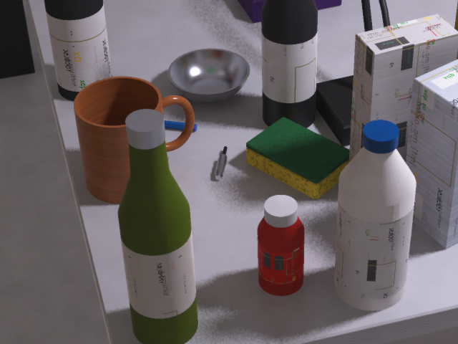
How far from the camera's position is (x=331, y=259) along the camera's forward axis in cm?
102.7

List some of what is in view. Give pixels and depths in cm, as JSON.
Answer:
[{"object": "sponge", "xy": [298, 157], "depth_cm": 110.7}, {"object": "bowl", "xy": [209, 74], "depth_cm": 127.1}]

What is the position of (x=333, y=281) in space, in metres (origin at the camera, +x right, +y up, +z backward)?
(0.099, -0.103, -1.004)

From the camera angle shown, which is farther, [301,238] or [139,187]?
[301,238]

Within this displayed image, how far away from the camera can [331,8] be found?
1.391 meters

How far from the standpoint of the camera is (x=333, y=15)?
137.8cm

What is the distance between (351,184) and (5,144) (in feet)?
5.105

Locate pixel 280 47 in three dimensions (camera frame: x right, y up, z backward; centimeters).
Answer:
(5.5, 13.1, -111.9)

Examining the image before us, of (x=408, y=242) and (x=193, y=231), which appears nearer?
(x=408, y=242)

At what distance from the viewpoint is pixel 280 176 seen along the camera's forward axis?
1.115m

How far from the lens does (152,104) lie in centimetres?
110.7

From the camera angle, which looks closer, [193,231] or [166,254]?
[166,254]

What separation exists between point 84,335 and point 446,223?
102.3cm

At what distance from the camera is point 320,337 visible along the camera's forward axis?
952mm

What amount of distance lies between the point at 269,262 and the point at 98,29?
0.382 metres

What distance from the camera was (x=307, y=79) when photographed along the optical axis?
45.28 inches

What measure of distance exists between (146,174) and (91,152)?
0.244 m

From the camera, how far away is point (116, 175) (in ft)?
3.531
